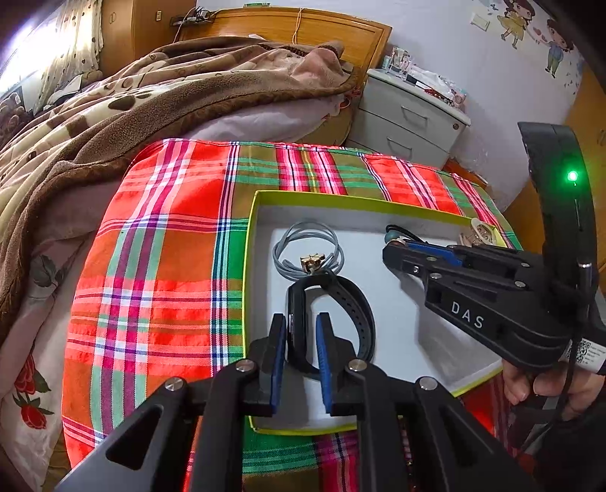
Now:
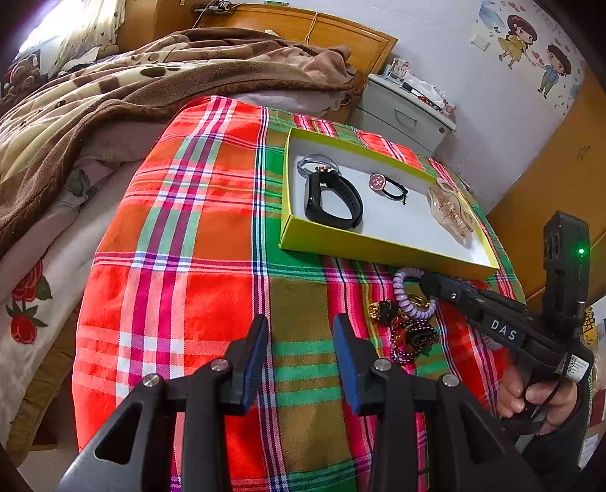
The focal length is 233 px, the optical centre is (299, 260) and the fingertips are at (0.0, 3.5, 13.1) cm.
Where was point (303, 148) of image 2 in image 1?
[282, 217]
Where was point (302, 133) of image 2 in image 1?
[277, 196]
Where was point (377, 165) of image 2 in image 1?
[394, 218]
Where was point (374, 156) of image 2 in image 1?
[391, 209]
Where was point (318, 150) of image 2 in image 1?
[307, 215]
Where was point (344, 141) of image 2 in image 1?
[347, 190]
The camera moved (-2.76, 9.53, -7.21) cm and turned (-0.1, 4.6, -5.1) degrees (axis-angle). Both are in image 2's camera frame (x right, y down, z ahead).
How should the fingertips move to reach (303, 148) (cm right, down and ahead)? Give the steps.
Match in image 1: (282, 217)
Lens distortion: too large to triangulate
Depth ≈ 24.9 cm
Right of the camera ≈ 0.4 cm
Down from the camera ≈ -13.0 cm
From the fingertips = (right, down, depth) - fingertips = (0.4, -13.0, 24.9) - (0.0, 3.5, 13.1) = (0.4, -16.5, 11.8) cm
Between the fingers? no
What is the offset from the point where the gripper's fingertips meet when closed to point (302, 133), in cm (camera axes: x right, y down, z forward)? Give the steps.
Match in image 1: (277, 196)
Lens distortion: too large to triangulate
Depth ≈ 23.6 cm
Right of the camera ≈ 0.4 cm
Down from the camera ≈ -14.3 cm
From the fingertips = (right, down, depth) - fingertips = (0.4, -14.3, 23.6) - (0.0, 3.5, 13.1) = (0.4, -17.8, 10.5) cm
Between the fingers? no
